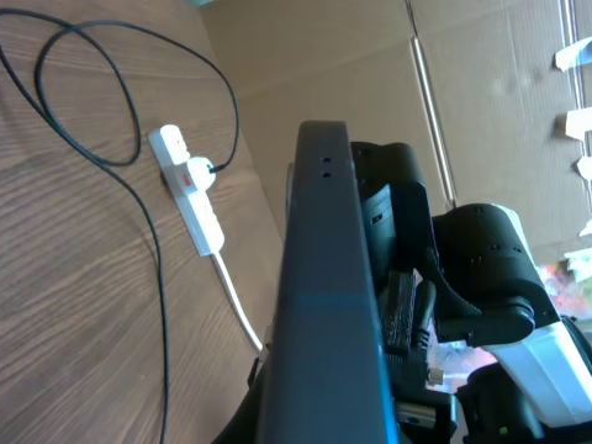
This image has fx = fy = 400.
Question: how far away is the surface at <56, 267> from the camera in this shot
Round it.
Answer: Around 40 centimetres.

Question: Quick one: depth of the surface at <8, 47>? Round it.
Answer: It's roughly 41 centimetres from the lens.

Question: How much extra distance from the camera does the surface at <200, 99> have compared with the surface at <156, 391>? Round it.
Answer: by 33 centimetres

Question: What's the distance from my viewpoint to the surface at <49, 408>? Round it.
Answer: Looks like 35 centimetres.

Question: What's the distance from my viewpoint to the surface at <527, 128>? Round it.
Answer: It's about 87 centimetres away.

